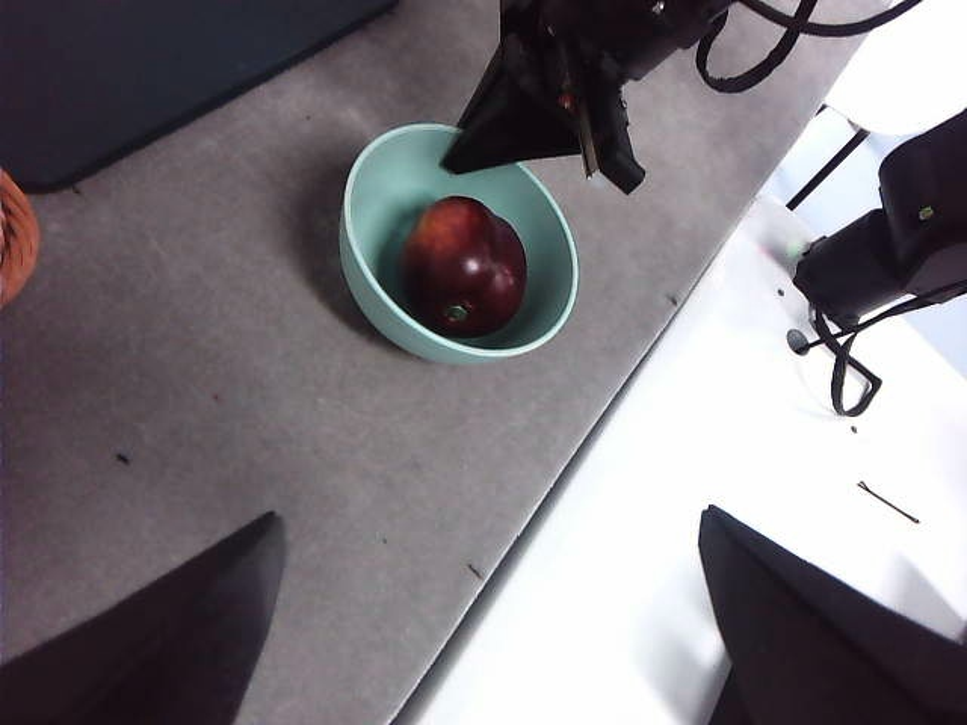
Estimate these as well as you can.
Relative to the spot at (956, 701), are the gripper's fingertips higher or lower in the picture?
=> Higher.
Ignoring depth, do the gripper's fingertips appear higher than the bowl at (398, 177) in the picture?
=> No.
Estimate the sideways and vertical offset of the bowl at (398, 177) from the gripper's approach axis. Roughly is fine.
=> Left 5 cm, up 4 cm.
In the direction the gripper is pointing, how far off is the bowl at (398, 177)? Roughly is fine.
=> About 25 cm.
